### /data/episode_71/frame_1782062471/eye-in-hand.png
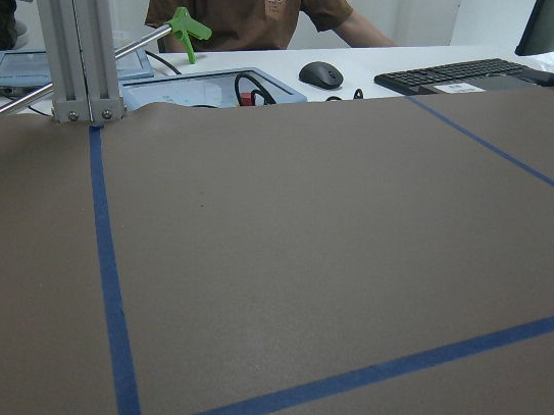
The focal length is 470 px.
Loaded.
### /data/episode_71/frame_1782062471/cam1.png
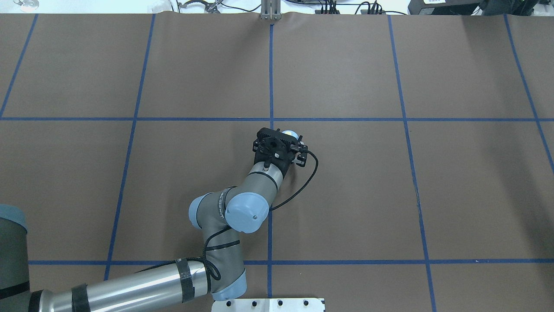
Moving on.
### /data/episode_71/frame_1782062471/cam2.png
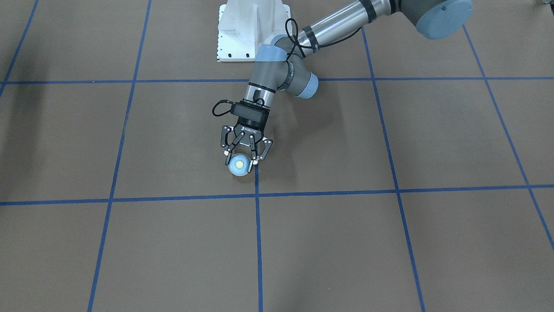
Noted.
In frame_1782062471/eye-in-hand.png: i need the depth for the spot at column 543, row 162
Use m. About 0.480 meters.
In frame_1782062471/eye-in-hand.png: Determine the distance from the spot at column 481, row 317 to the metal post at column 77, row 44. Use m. About 0.425 meters.
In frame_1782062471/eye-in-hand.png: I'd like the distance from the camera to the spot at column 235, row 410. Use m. About 0.217 meters.
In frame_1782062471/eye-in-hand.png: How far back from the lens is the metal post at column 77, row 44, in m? About 0.460 meters.
